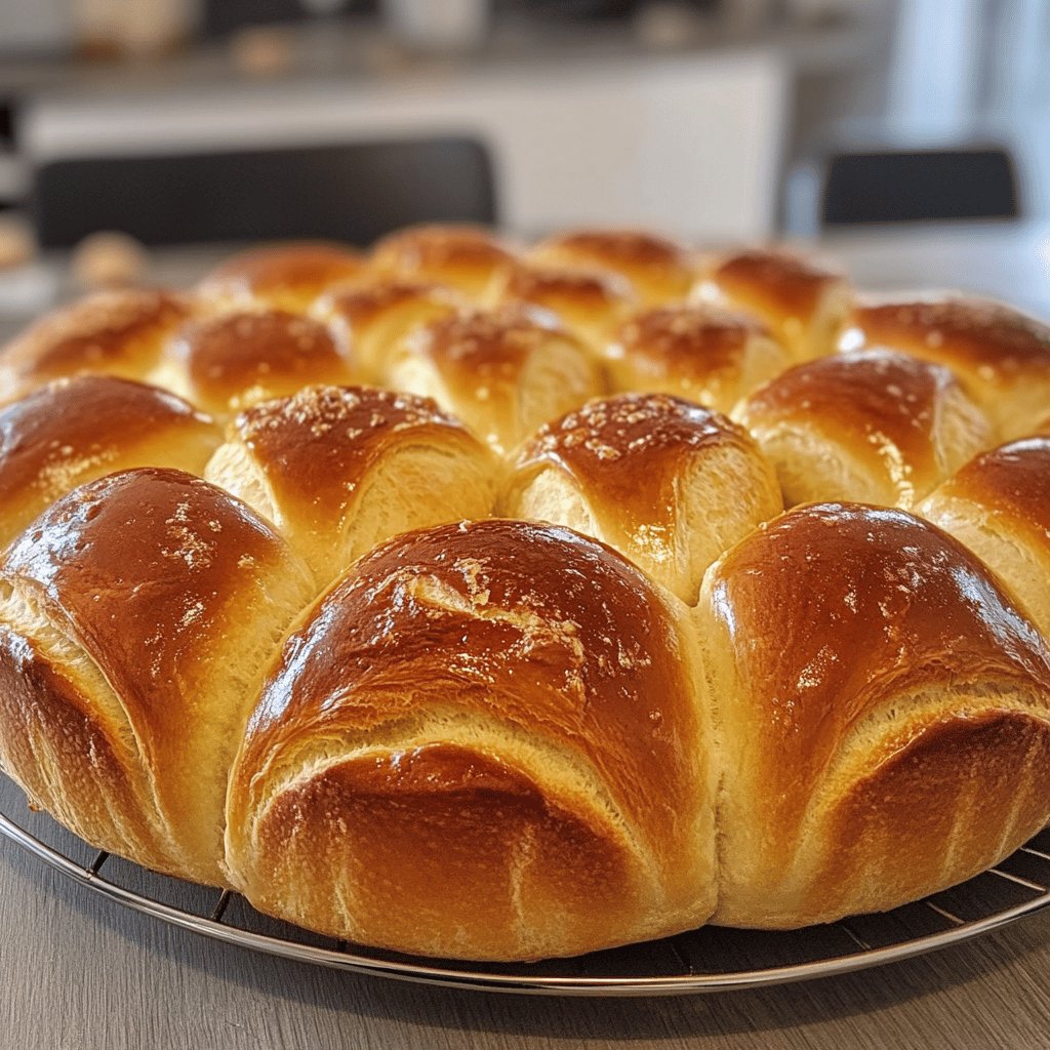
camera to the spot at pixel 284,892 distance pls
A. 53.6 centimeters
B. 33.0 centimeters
B. 33.0 centimeters
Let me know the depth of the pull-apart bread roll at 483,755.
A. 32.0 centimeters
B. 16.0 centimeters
A. 32.0 centimeters
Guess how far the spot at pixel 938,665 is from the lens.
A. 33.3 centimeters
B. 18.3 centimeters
A. 33.3 centimeters
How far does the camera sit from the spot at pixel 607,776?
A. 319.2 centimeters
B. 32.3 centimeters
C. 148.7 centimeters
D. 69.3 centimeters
B. 32.3 centimeters
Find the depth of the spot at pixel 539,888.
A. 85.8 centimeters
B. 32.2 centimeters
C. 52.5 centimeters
B. 32.2 centimeters
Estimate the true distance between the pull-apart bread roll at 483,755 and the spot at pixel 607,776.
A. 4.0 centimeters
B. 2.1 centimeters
B. 2.1 centimeters
